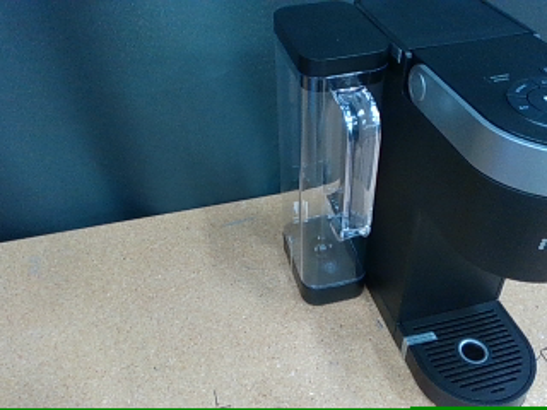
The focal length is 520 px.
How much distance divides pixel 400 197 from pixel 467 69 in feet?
0.426

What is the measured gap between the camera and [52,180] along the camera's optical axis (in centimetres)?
69.1

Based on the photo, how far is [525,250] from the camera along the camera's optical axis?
356 millimetres

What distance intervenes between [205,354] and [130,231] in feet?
0.768

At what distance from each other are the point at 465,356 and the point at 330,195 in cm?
20.8

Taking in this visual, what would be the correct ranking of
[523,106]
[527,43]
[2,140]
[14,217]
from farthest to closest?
[14,217], [2,140], [527,43], [523,106]

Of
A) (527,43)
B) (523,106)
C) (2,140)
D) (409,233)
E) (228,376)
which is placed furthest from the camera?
(2,140)

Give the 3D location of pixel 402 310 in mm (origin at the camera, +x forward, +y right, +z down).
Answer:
(537, 123, 108)

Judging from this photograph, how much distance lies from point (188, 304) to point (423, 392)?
275 mm

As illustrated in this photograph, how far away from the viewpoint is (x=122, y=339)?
58.2 centimetres

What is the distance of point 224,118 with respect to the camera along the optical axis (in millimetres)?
683

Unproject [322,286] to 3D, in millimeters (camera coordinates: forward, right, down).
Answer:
(594, 46, 93)

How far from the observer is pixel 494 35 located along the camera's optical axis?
1.423ft

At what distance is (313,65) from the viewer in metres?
0.414

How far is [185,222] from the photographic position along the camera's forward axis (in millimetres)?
728

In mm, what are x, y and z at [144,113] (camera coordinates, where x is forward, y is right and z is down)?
(657, -172, -114)

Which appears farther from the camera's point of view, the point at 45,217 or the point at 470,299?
the point at 45,217

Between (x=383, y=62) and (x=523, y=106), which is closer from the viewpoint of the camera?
(x=523, y=106)

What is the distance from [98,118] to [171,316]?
260 mm

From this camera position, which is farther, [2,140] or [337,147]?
[2,140]

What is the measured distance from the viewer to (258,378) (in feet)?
1.767

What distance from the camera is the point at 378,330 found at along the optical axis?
22.81 inches
